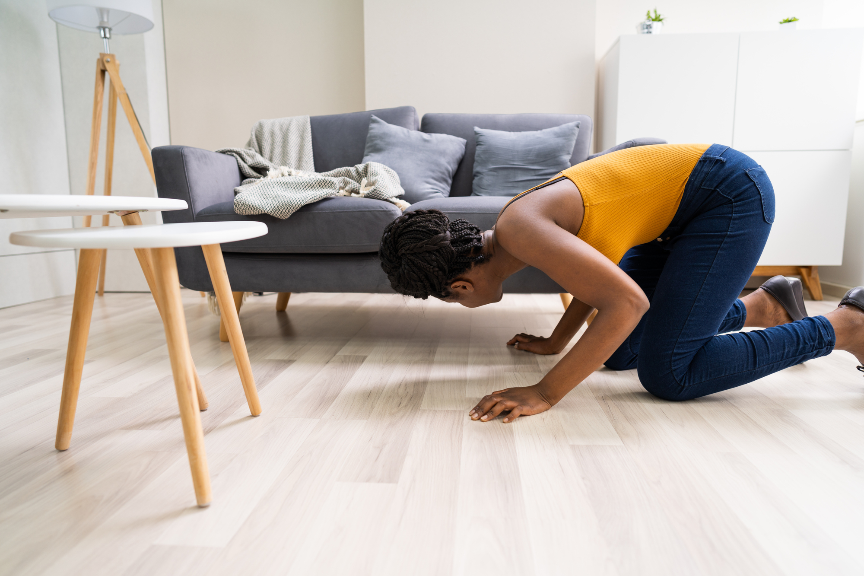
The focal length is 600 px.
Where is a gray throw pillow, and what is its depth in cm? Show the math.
Location: (520, 158)
Edges: (473, 174), (578, 135)
Size in pixels = √((578 − 473)² + (174 − 135)²) = 112 px
Actual size ≈ 39.7 cm
Distance from the camera = focal length × actual size ÷ size in pixels = 600 × 39.7 ÷ 112 = 212.7 cm
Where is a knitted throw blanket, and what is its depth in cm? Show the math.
Location: (297, 175)
Edges: (216, 151), (404, 192)
Size in pixels = √((404 − 216)² + (192 − 151)²) = 192 px
Actual size ≈ 59.7 cm
Distance from the camera = focal length × actual size ÷ size in pixels = 600 × 59.7 ÷ 192 = 186.6 cm
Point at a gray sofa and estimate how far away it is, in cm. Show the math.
Location: (336, 221)
Edges: (166, 221), (661, 141)
Size in pixels = √((661 − 166)² + (221 − 141)²) = 501 px
Actual size ≈ 142.0 cm
Distance from the camera = focal length × actual size ÷ size in pixels = 600 × 142.0 ÷ 501 = 170.1 cm
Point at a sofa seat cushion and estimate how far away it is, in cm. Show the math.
Location: (314, 226)
Edges: (195, 221), (401, 214)
Size in pixels = √((401 − 195)² + (221 − 214)²) = 206 px
Actual size ≈ 56.6 cm
Distance from the camera = focal length × actual size ÷ size in pixels = 600 × 56.6 ÷ 206 = 164.9 cm
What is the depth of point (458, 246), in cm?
120.8
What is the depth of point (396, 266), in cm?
120.7
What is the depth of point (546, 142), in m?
2.124
